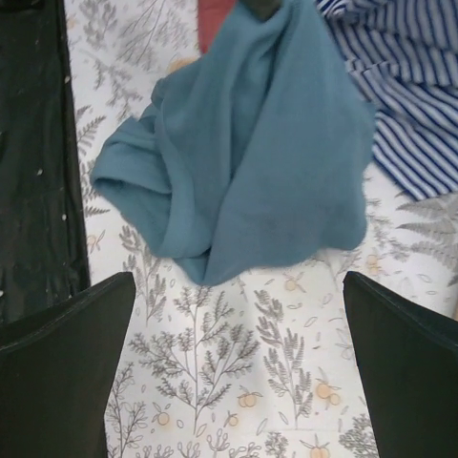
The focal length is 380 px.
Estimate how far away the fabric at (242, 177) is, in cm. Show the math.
True span ≈ 17.8 cm
Edge pixels: (163, 257), (346, 76)
Span in the image = sqrt((346 - 163)^2 + (257 - 76)^2) = 257 px
Depth = focal length * true span / span in the image = 380 * 17.8 / 257 = 26.3 cm
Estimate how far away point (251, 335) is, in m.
0.31
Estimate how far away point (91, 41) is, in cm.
38.0
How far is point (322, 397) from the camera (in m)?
0.30
